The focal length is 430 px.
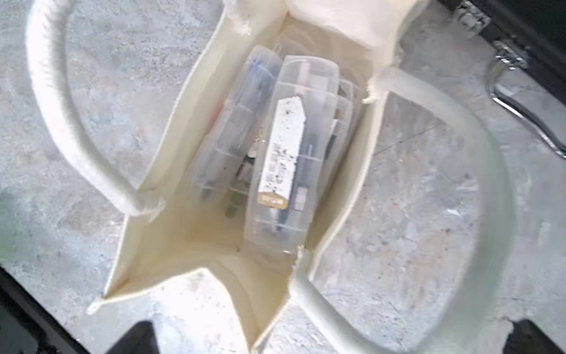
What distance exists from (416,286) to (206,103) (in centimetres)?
23.8

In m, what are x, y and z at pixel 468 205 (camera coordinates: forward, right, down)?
(0.380, 0.169, 0.022)

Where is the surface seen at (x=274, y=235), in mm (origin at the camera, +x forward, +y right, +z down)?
(319, -5, 37)

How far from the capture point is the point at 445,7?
381 millimetres

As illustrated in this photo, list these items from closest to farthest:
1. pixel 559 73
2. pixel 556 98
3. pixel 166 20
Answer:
pixel 559 73
pixel 556 98
pixel 166 20

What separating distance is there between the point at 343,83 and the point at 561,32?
184 mm

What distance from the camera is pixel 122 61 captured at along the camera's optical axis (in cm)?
42.1

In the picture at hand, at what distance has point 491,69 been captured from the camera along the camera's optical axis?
376mm

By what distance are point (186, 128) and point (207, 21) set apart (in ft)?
0.569

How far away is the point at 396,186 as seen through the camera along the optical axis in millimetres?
388

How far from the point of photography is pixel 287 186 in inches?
12.17

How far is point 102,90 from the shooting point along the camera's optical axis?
42.4 centimetres

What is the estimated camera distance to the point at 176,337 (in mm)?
410

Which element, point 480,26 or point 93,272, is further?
point 93,272

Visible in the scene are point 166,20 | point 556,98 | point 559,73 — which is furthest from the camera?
point 166,20

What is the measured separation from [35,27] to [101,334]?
33.3cm

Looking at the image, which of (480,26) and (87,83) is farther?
(87,83)

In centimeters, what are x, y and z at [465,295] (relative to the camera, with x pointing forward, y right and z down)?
(13.8, 5.8, 3.4)

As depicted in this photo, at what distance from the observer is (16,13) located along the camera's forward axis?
0.430 metres

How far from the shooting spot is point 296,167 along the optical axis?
1.021 feet

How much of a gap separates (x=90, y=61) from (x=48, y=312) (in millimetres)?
219

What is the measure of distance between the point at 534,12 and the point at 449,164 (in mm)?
141
